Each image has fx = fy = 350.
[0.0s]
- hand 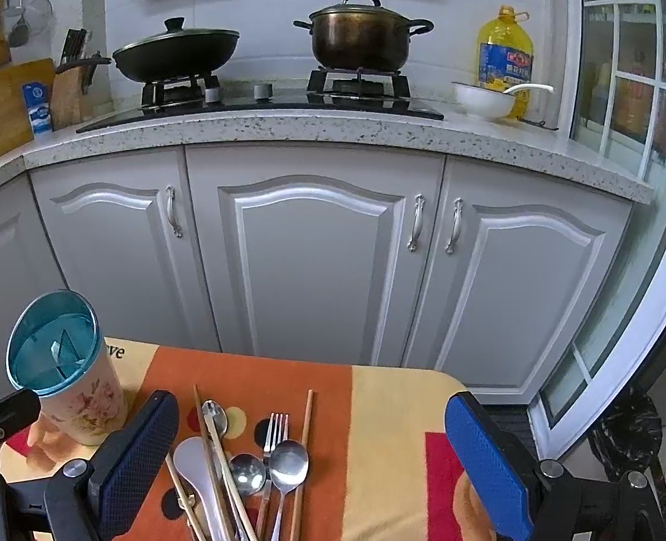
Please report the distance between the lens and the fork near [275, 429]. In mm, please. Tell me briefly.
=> Maybe 336 millimeters.
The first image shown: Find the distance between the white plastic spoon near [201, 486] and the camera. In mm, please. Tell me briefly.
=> 265 millimeters from the camera.
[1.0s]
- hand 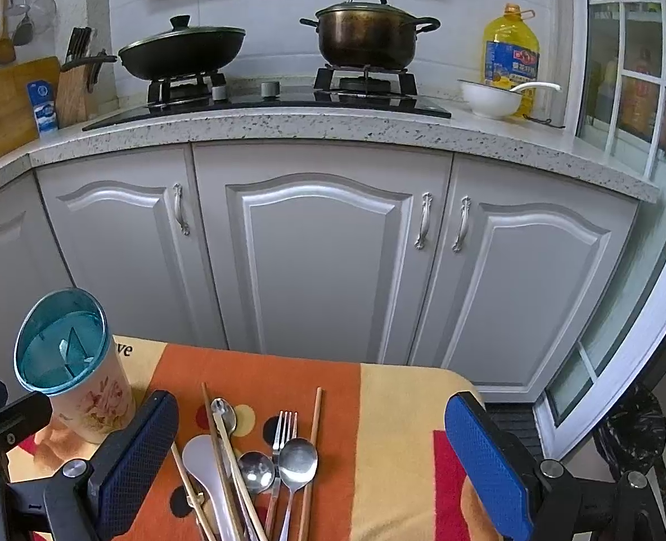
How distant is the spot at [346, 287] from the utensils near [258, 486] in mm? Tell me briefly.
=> The distance is about 462 millimeters.
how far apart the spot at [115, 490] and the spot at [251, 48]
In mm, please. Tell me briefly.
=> I'd say 1155 millimeters.
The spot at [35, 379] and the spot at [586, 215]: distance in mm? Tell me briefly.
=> Around 884 millimeters, point to point.
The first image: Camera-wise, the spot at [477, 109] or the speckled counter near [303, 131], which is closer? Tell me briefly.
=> The speckled counter near [303, 131] is nearer the lens.
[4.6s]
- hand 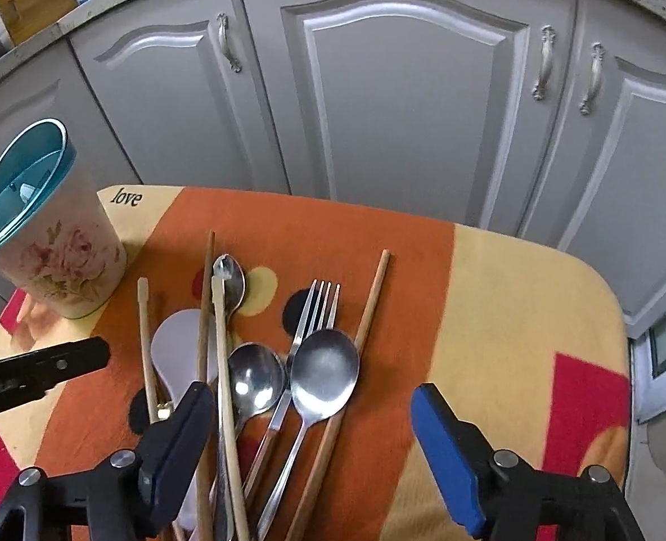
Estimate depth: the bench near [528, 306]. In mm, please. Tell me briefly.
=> 215 millimeters, roughly.
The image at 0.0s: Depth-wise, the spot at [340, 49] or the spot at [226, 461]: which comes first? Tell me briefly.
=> The spot at [226, 461] is closer.
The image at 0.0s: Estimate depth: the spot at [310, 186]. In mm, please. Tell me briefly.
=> The depth is 580 millimeters.
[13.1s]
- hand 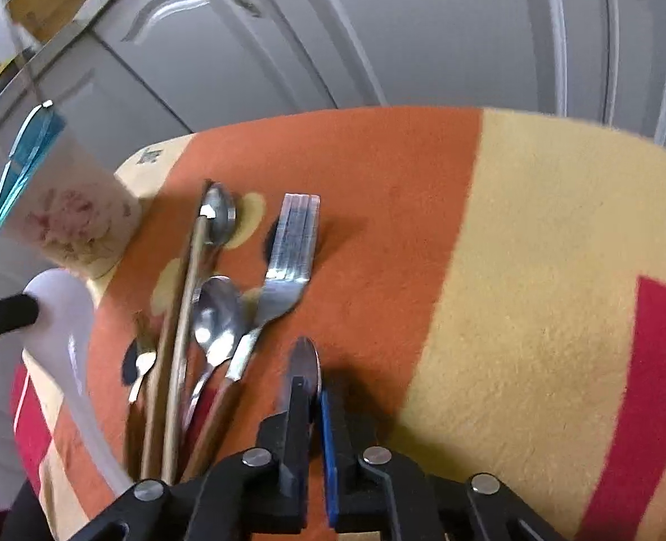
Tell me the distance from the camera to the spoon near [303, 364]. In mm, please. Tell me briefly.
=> Looks like 125 millimeters.
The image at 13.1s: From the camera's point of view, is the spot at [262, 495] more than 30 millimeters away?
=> yep
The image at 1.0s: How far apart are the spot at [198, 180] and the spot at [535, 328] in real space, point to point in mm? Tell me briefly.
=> Best guess: 793 millimeters.
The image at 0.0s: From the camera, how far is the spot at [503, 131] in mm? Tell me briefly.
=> Looks like 559 millimeters.
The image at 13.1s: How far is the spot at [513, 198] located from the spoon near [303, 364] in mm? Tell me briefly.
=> About 119 millimeters, straight-line.
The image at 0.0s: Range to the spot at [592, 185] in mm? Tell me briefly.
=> Estimated at 490 millimeters.
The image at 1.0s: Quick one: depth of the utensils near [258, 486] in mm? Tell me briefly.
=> Roughly 275 millimeters from the viewpoint.
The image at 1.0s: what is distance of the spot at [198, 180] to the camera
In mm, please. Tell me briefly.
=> The depth is 586 millimeters.
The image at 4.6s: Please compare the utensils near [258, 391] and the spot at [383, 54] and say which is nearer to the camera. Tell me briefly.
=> The utensils near [258, 391], it seems.
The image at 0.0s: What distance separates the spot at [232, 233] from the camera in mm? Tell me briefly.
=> Somewhere near 638 millimeters.
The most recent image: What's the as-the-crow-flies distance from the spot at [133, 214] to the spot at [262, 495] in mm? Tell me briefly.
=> Around 280 millimeters.
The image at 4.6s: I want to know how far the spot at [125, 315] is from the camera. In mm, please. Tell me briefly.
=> The spot at [125, 315] sits about 242 millimeters away.
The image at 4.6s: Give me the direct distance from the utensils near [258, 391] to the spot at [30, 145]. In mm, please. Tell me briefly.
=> I'd say 291 millimeters.
